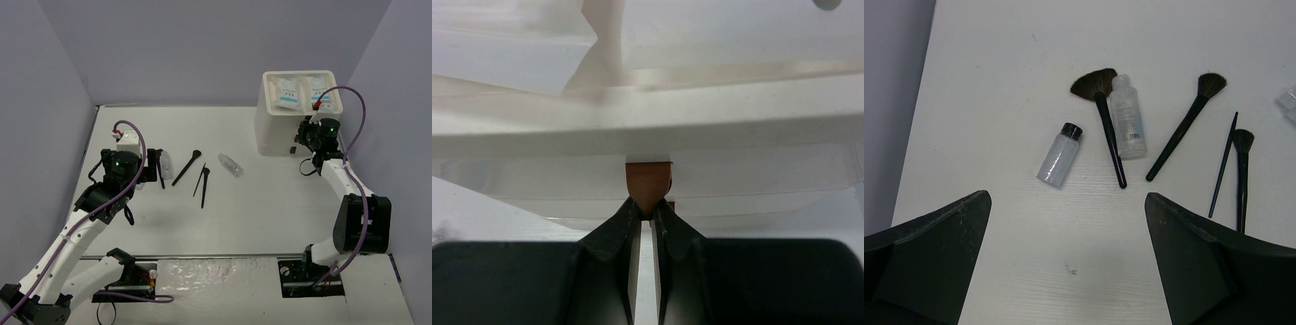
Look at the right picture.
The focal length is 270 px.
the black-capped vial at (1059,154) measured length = 0.091 metres
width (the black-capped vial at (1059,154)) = 0.036 metres
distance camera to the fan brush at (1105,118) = 0.390 metres
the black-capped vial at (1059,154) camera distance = 0.364 metres
